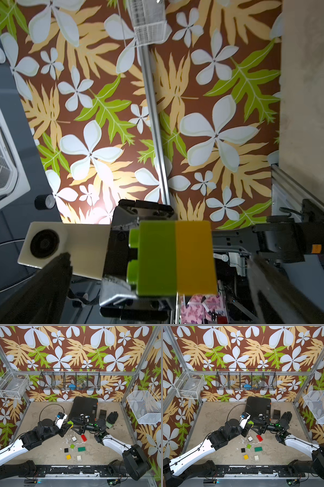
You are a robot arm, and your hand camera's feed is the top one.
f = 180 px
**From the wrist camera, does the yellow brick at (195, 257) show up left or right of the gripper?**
Right.

